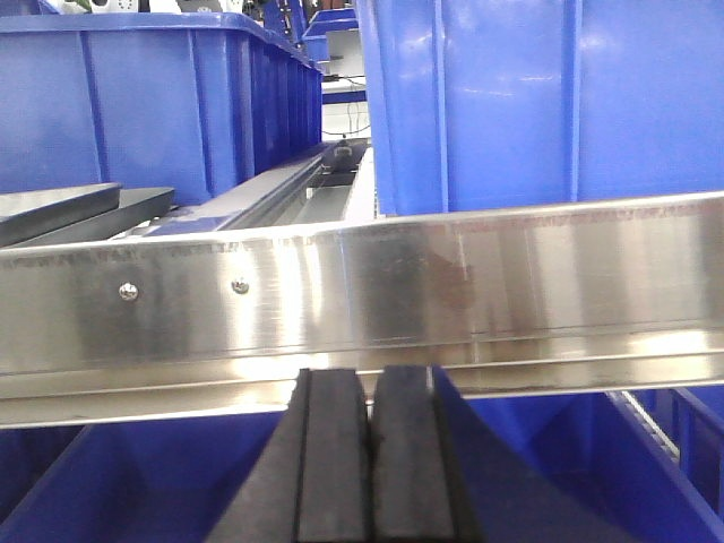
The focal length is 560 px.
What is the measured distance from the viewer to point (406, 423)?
9.4 cm

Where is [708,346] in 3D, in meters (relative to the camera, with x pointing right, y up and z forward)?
(0.178, -0.048, 0.289)

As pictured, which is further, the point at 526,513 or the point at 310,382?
the point at 310,382

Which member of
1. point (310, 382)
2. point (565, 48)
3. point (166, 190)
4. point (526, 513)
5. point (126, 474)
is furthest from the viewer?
point (126, 474)

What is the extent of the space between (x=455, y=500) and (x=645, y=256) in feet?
0.779

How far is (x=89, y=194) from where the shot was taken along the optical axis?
16.06 inches

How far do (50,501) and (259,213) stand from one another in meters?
0.583

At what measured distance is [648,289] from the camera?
28.0cm

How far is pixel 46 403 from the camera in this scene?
30.6cm

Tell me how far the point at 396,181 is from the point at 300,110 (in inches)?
23.10

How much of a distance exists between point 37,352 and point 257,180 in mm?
236

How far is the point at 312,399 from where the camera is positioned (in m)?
0.101

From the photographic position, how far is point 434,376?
10.7 cm

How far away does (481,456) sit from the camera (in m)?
0.081

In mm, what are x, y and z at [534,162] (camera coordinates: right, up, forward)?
(90, 47, 292)

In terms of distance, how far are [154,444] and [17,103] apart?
1.874 ft

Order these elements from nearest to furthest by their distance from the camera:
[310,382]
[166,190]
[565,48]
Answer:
[310,382], [565,48], [166,190]

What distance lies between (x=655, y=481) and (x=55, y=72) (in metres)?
0.810

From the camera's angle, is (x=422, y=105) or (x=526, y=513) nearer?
(x=526, y=513)

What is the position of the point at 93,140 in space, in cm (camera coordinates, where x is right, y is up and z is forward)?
(-24.8, 10.4, 52.0)

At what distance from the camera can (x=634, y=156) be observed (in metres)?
0.287

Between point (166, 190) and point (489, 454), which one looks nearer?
point (489, 454)

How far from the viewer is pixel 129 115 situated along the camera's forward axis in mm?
514
